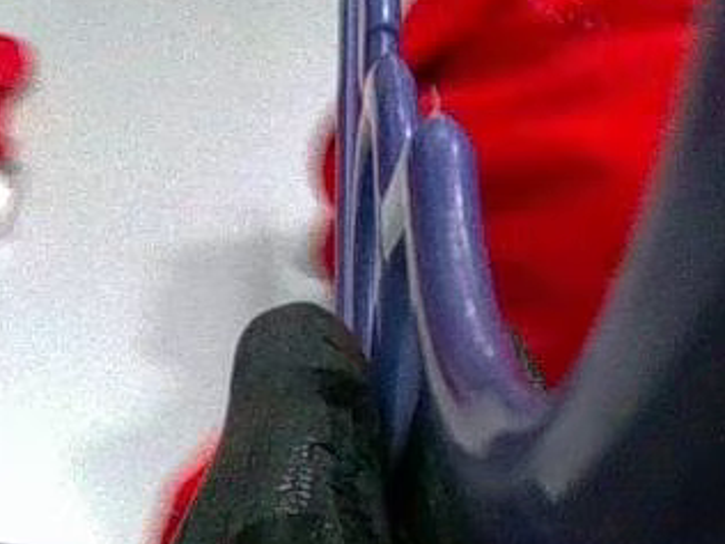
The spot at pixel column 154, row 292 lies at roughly 0.352 m from the camera.
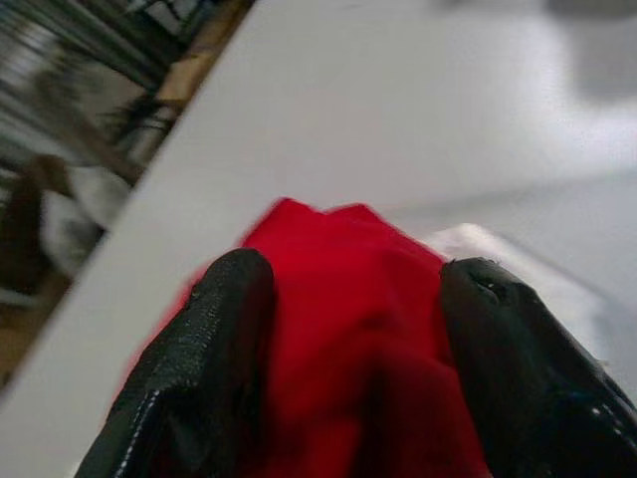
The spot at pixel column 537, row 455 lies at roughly 0.060 m from the camera.
